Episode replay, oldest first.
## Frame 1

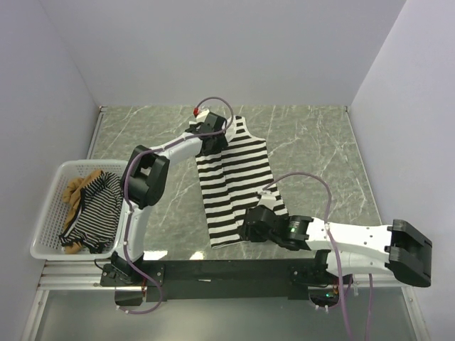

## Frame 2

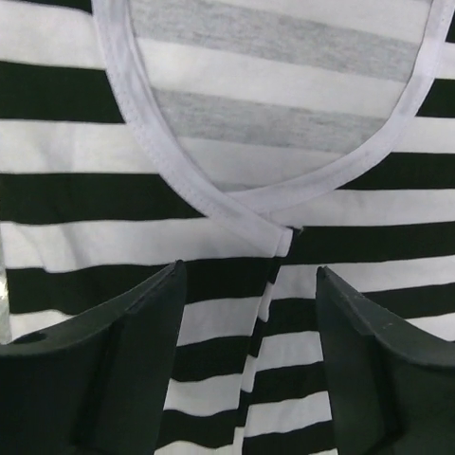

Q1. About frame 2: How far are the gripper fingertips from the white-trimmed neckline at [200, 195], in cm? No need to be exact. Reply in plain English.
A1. approx 5 centimeters

